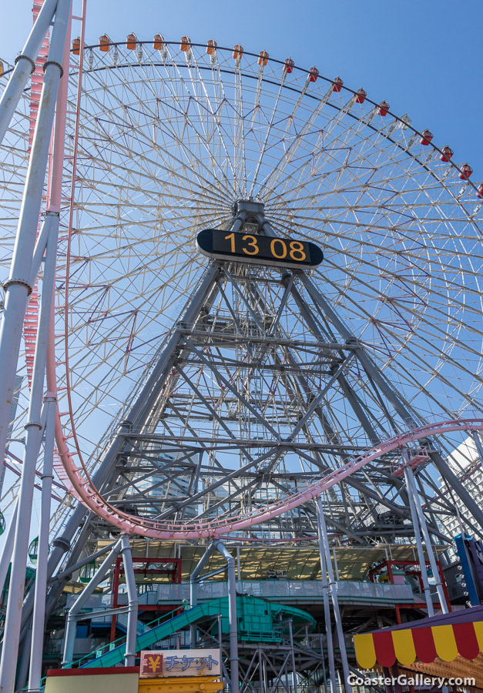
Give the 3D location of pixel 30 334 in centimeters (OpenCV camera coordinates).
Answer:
(-499, -28, 1428)

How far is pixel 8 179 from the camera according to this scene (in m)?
24.4

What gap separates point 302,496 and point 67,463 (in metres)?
8.58

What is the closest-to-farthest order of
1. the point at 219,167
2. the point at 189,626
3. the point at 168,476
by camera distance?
1. the point at 189,626
2. the point at 168,476
3. the point at 219,167

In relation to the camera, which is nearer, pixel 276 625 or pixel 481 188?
pixel 276 625

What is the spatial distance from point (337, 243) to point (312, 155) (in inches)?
174

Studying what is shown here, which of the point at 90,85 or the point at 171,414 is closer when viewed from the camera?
the point at 90,85

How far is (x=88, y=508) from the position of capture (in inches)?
756

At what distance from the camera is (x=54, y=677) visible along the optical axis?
10.2m

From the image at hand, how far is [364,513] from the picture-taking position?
2862 centimetres

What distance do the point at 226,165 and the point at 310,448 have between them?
14.2 meters

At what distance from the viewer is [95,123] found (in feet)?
82.1

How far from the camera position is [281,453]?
24.2 meters

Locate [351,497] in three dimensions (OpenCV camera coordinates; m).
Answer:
(5.59, 7.68, 30.62)

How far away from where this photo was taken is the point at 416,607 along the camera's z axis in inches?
909

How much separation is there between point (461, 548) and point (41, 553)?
12760mm

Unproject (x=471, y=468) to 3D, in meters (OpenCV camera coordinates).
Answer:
(10.60, 5.64, 27.86)

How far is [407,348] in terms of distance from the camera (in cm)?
2859

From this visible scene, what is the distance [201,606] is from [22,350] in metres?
13.2

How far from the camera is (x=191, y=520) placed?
2266cm

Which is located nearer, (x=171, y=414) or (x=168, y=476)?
(x=168, y=476)

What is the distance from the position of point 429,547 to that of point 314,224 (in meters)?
16.4

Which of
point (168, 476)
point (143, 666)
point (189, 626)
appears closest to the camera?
point (143, 666)
